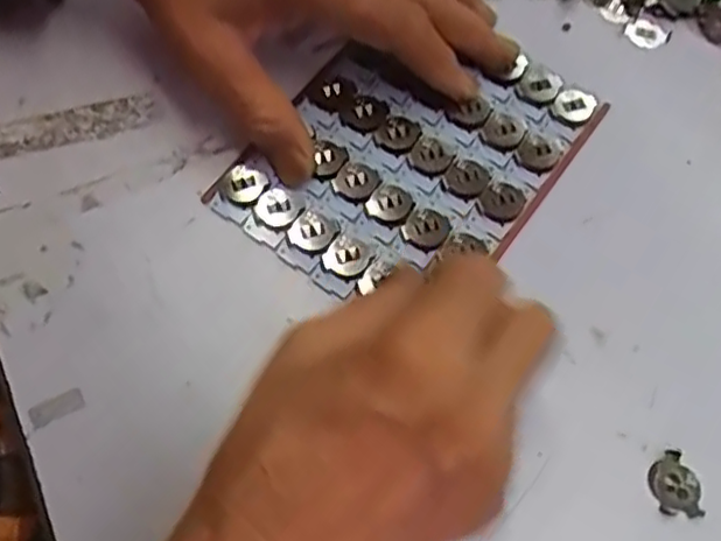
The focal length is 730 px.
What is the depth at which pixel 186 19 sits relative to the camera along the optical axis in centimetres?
27.4

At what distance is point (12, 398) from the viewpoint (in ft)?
0.909

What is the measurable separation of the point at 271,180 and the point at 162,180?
0.048 metres

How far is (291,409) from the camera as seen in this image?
0.207 meters

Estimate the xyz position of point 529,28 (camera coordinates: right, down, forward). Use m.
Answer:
(0.088, -0.126, 0.382)

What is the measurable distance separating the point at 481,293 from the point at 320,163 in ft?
0.341

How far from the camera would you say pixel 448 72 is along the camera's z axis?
312 millimetres

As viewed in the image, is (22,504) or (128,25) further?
(128,25)

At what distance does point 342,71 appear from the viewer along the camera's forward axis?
0.330 metres

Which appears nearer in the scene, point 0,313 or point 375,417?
point 375,417

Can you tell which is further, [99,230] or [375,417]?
[99,230]

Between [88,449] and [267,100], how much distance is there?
0.490 ft

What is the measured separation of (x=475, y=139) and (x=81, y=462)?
0.672 ft

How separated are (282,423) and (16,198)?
0.580 feet

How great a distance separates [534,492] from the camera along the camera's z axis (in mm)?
275

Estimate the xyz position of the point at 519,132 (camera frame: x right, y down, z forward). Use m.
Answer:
(0.070, -0.060, 0.321)

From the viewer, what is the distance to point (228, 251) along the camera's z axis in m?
0.301

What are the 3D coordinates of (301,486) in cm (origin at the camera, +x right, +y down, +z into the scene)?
(-1.6, 5.9, 20.0)

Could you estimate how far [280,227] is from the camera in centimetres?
30.1

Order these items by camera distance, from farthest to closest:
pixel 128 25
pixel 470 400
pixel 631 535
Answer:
pixel 128 25 → pixel 631 535 → pixel 470 400

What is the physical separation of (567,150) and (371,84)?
0.297ft

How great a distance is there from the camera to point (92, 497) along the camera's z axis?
26.3 centimetres

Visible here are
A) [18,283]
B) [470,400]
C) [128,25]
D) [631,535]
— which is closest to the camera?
[470,400]
